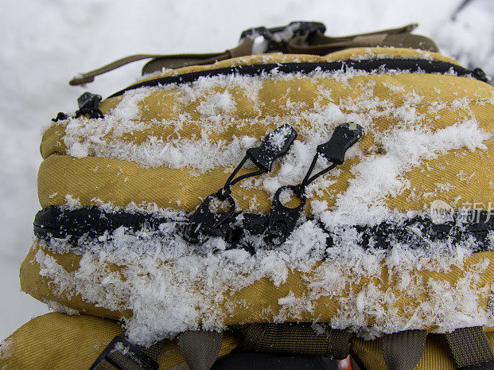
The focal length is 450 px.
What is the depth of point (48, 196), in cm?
24.4
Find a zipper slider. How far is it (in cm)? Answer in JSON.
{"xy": [332, 156], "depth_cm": 22.5}
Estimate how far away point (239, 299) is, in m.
0.230
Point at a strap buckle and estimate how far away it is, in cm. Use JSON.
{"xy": [284, 31], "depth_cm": 34.1}
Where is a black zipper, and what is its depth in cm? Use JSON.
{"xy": [256, 226], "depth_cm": 22.5}
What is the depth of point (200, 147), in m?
0.246
